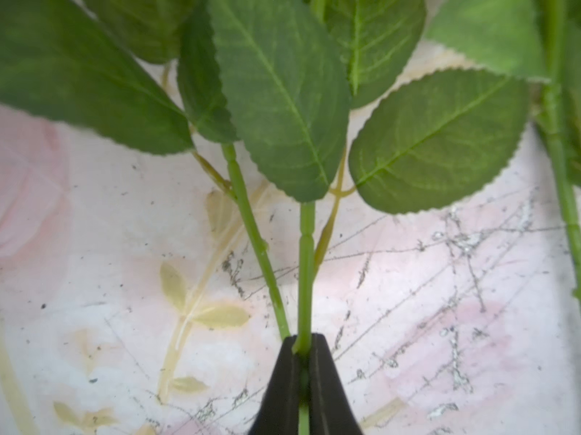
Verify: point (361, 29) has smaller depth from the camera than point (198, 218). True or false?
true
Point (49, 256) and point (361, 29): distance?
16.4 cm or so.
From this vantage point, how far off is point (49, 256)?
Estimated at 12.6 cm.
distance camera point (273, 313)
Depth: 12.6 cm.
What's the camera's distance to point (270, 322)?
Looks like 12.8 cm.
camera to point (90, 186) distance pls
11.4 cm, roughly.
